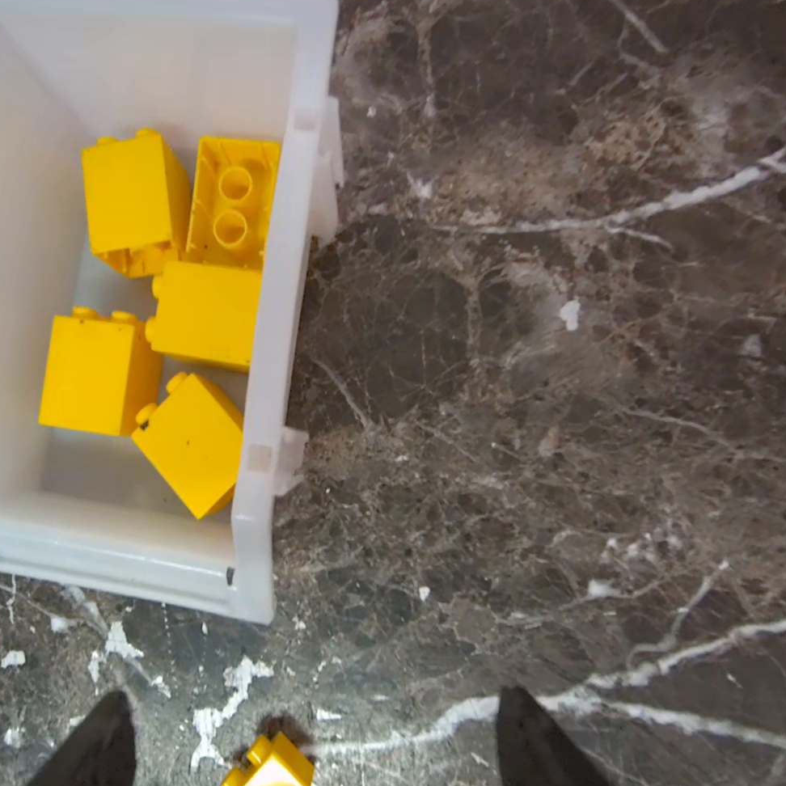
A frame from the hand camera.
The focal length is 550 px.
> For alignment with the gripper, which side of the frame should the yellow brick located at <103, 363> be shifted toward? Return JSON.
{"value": "right"}
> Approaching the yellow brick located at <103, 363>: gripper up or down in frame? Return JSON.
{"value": "up"}
